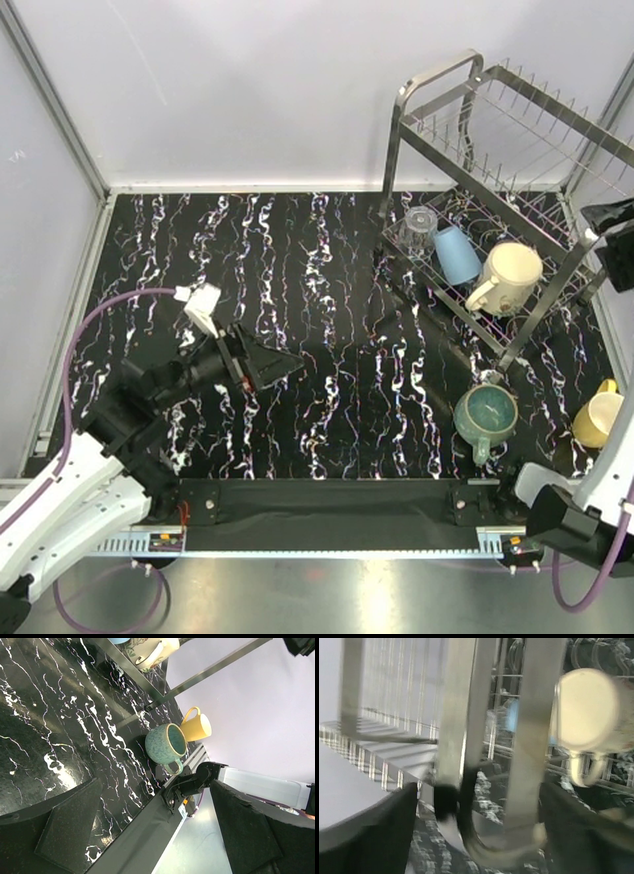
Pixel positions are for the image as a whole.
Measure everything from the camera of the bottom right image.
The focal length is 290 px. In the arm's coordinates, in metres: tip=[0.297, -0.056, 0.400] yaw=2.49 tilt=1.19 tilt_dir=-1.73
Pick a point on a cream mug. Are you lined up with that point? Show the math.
Cream mug: pixel (602, 713)
Spot straight below the gripper: (478, 788)
Offset right in the picture ≈ -0.045 m, after correcting for the viewing angle (in raw pixels, the point is right of the landing spot)
Offset up in the picture ≈ 0.076 m
Picture right, in the arm's axes = (cos(yaw), sin(yaw)) = (cos(2.49), sin(2.49)) = (-0.795, 0.606)
Picture up, in the arm's axes = (-sin(yaw), cos(yaw)) = (-0.606, -0.795)
Move = offset right · picture right + offset up · picture up = -0.045 · (-0.795, 0.606) + 0.076 · (-0.606, -0.795) = (-0.010, -0.088) m
Target = tip + move = (0.297, -0.056) + (-0.010, -0.088) = (0.287, -0.144) m
Length of the move = √((-0.010)² + (-0.088)²) = 0.089 m
Lined up (within 0.02 m)? 0.089 ≥ 0.02, so no
